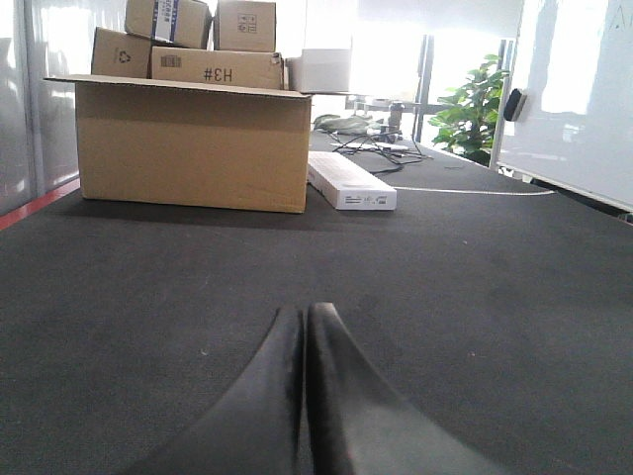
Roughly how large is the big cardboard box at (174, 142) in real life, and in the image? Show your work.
Real size ≈ 43.9 cm
Endpoints: (77, 135), (307, 152)
Apparent size = √((307 − 77)² + (152 − 135)²) = 231 px
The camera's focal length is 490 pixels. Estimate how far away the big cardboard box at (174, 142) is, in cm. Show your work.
Distance = focal length × real size / apparent size = 490 × 43.9 / 231 = 93.1 cm
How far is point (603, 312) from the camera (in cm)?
64.0
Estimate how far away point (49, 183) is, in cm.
108.5
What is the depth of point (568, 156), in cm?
143.0
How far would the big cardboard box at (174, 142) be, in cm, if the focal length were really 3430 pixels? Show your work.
Distance = focal length × real size / apparent size = 3430 × 43.9 / 231 = 651.8 cm
